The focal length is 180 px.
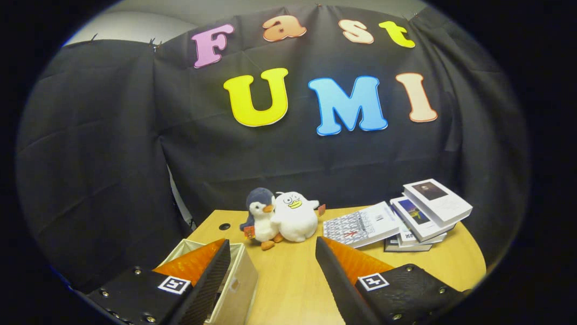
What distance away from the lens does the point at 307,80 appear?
73.6cm

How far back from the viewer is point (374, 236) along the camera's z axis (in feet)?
1.396

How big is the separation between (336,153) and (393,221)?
45.1 centimetres

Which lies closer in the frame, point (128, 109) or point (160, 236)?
point (128, 109)

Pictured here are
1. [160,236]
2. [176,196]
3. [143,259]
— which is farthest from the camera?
[176,196]

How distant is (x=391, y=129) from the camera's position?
73.1cm

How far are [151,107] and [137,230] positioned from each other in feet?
2.670

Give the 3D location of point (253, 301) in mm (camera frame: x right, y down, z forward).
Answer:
(-81, 417, 317)

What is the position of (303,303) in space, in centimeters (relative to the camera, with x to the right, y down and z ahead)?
(5.0, 39.6, 30.2)

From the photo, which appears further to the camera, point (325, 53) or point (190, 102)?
point (190, 102)

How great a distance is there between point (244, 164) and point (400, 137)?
2.618 ft

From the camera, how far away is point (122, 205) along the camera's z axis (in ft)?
1.820

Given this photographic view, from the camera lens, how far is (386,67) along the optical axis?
2.143ft

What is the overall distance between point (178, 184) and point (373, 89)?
124.4 centimetres

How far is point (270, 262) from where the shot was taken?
470 mm

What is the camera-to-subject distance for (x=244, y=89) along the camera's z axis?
0.777m

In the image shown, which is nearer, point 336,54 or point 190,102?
point 336,54

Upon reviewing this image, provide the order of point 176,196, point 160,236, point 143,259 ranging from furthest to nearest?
point 176,196 → point 160,236 → point 143,259

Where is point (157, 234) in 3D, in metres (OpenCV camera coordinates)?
(-0.749, 0.468, 0.736)

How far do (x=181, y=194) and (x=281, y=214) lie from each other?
30.89 inches

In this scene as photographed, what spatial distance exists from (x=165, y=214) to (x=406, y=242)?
116.9cm

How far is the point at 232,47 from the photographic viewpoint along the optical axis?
0.725 m

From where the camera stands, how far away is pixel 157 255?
26.92 inches
